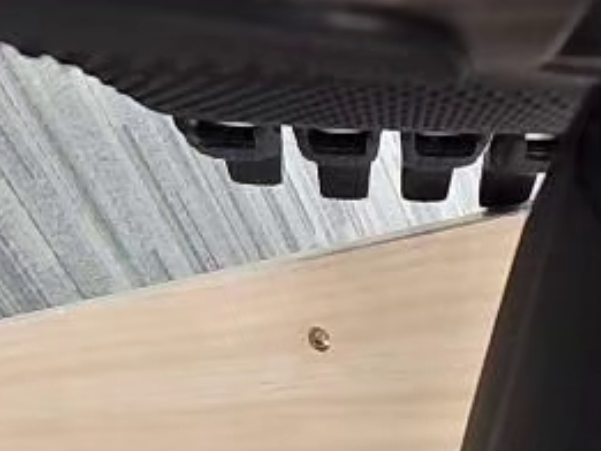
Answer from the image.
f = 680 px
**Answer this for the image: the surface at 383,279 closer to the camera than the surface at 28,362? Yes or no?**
yes

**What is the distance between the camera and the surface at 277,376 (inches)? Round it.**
8 inches

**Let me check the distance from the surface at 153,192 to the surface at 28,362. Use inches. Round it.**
31 inches

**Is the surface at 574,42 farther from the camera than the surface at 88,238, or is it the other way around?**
the surface at 88,238

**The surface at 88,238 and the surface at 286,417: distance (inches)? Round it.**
31 inches

